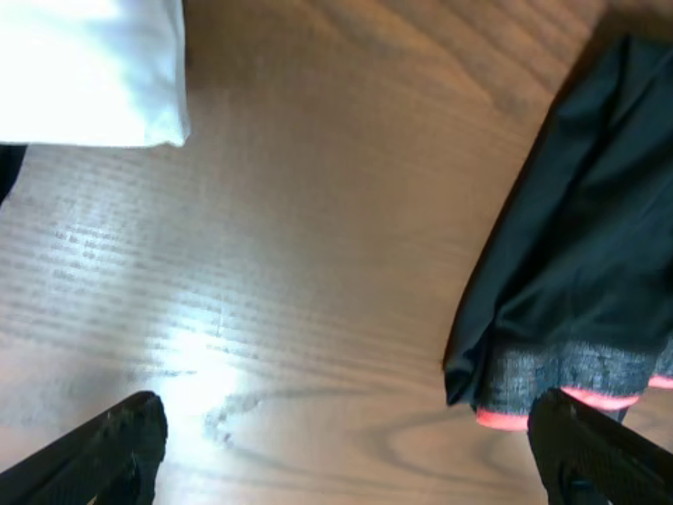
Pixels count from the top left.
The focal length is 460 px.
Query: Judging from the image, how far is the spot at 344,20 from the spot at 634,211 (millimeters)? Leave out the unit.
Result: 191
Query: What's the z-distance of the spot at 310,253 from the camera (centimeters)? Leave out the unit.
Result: 23.6
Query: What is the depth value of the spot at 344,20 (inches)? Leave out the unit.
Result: 7.6
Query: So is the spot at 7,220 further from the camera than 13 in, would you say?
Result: no
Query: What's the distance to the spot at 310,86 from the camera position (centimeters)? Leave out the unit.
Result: 20.2
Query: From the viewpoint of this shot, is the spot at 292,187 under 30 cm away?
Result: yes
